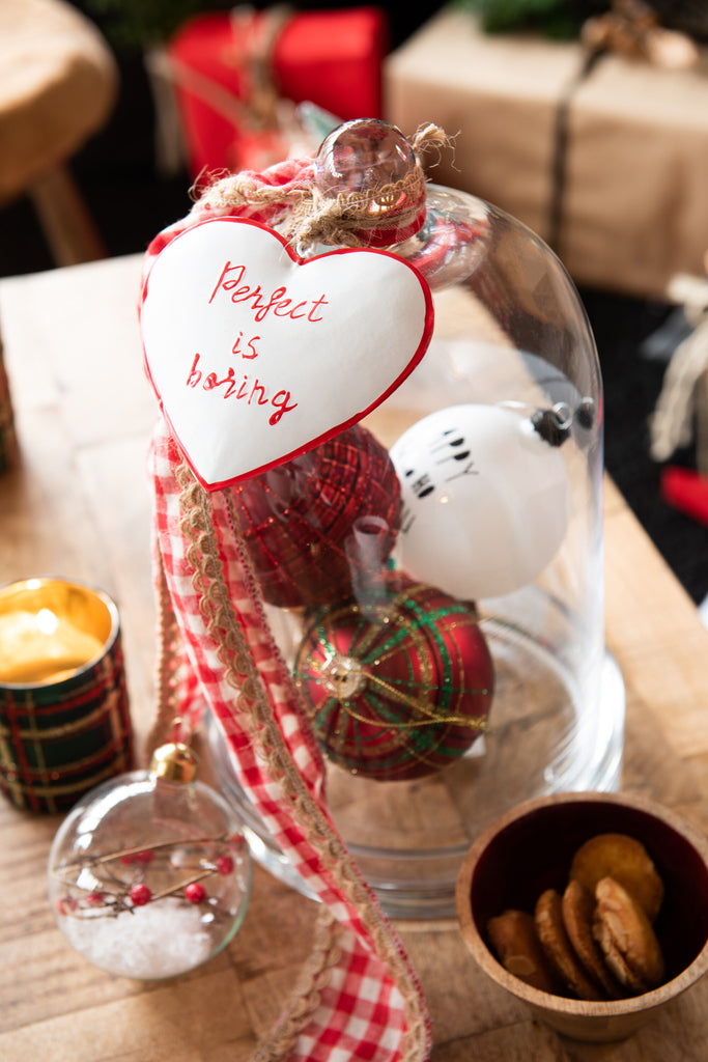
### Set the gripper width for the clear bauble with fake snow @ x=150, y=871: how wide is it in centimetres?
8.6 cm

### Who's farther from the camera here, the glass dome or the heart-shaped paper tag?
the glass dome

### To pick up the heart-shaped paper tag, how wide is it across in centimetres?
9.4 cm

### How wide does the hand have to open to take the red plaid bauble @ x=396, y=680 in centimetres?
7.3 cm

